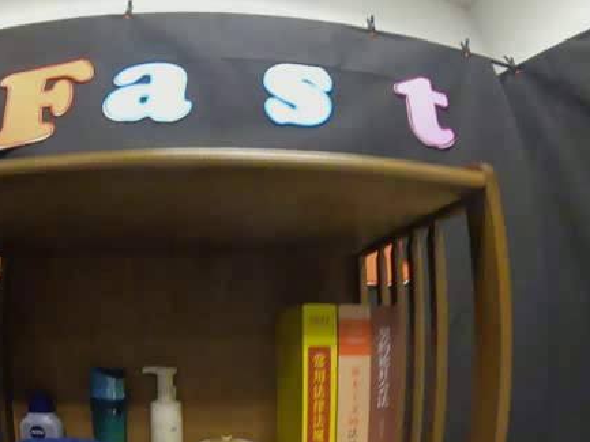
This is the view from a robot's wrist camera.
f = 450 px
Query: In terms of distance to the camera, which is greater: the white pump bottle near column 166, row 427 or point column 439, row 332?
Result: The white pump bottle near column 166, row 427.
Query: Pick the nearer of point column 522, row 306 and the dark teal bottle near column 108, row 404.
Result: The dark teal bottle near column 108, row 404.
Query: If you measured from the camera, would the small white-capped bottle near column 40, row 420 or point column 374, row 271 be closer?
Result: The small white-capped bottle near column 40, row 420.
